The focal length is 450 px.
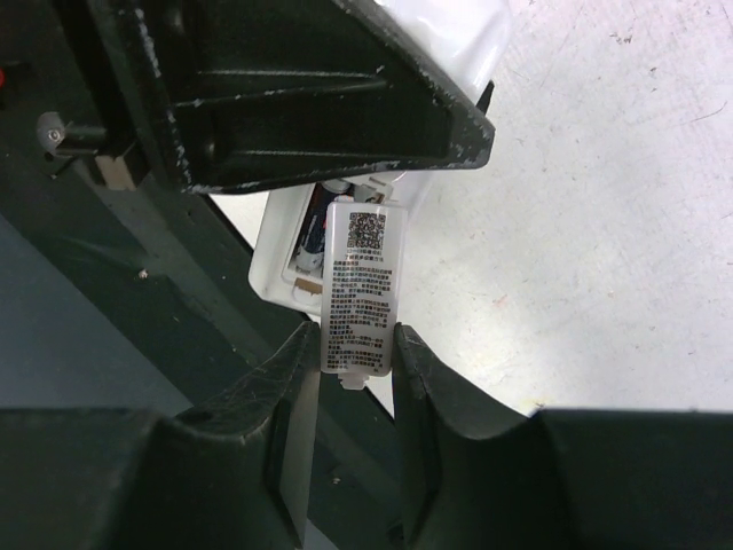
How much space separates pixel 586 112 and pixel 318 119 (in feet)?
0.732

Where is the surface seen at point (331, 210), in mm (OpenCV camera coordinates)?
(-9, -18, 131)

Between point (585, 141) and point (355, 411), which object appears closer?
point (585, 141)

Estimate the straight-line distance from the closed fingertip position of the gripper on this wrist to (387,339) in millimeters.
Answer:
13

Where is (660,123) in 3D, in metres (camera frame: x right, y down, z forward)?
(0.179, -0.091, 0.270)

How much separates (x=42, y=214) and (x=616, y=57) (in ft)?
1.297

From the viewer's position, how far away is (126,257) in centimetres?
33.4

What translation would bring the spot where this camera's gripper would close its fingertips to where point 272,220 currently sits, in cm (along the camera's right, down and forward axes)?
(-2.9, -3.7, 0.8)

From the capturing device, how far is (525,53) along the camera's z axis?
0.261 metres

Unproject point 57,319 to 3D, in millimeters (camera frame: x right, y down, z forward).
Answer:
(-248, 37, 361)

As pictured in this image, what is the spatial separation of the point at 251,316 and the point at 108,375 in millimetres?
146

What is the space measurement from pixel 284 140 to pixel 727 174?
29.7cm

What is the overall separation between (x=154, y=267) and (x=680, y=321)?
1.272ft

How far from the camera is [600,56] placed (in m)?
0.259

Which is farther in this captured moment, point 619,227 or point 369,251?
point 619,227

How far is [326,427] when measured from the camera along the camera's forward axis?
386mm

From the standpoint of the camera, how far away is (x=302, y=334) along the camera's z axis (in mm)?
127

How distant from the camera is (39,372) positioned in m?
0.386

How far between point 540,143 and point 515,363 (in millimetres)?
164

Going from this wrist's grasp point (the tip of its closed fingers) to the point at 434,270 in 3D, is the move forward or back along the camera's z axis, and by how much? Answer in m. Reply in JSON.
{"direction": "forward", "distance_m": 0.172}

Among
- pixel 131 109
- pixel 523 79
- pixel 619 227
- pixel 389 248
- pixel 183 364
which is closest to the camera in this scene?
pixel 131 109

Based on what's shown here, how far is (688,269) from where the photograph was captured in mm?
306

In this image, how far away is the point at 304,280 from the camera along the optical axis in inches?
6.54

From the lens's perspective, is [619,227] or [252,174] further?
[619,227]

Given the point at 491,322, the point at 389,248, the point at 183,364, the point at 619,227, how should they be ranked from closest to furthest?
1. the point at 389,248
2. the point at 619,227
3. the point at 491,322
4. the point at 183,364

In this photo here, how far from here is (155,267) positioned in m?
0.336

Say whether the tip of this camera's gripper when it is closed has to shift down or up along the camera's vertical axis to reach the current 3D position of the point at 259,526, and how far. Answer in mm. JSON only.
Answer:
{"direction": "down", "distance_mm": 19}
